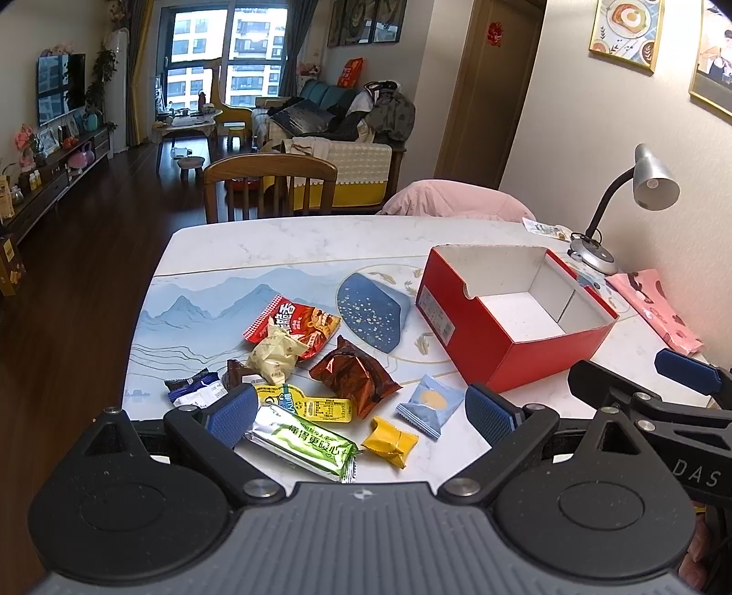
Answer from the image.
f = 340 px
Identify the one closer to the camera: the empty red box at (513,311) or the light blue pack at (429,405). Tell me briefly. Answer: Looks like the light blue pack.
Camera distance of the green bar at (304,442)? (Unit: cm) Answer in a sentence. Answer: The camera is 30.7 centimetres from the green bar at (304,442).
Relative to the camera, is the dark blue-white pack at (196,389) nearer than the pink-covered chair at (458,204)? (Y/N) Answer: Y.
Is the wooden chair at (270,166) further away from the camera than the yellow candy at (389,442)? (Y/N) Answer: Y.
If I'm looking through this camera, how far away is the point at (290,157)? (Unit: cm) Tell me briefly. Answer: Looks like 103.1 centimetres.
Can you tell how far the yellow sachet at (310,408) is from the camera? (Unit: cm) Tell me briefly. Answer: 35.7 centimetres, roughly.
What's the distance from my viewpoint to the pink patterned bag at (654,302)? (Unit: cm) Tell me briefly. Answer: Roughly 73.6 centimetres.
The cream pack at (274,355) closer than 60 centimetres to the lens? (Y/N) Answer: Y.
